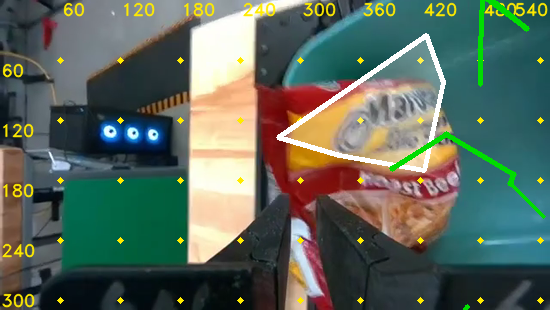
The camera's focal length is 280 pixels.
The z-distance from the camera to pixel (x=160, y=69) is 170.8 cm.
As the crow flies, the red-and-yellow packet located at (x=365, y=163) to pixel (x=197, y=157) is 22.5 cm.
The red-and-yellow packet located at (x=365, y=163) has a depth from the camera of 12.9 cm.
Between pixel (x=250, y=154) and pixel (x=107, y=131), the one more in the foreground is pixel (x=250, y=154).
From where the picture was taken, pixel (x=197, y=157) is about 31.1 cm away.
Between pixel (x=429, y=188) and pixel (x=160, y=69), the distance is 184.6 cm.
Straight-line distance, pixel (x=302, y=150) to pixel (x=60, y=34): 346.9 cm.
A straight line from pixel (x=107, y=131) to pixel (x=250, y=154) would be 131.7 cm long.
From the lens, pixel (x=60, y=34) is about 262.9 cm away.
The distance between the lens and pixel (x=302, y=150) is 11.4 cm.
